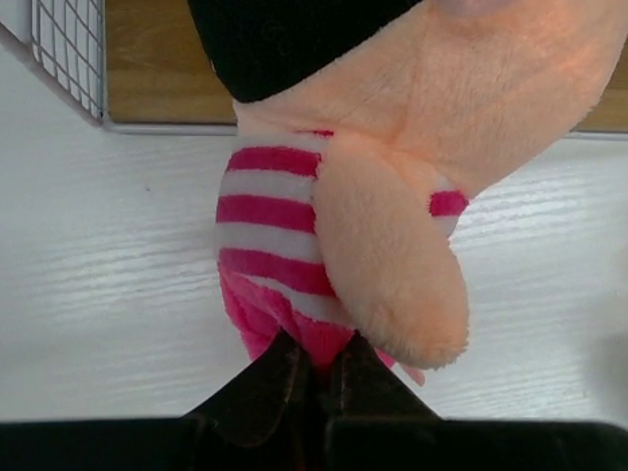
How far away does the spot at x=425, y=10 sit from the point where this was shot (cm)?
9.0 cm

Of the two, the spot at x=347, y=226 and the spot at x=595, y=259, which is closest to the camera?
the spot at x=347, y=226

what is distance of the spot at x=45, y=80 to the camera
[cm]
16.4 cm

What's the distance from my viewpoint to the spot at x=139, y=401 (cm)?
22.8 cm

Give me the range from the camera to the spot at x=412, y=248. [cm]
9.5 cm

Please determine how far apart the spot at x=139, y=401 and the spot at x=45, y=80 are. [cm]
13.5 cm

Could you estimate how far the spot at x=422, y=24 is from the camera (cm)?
9.1 cm

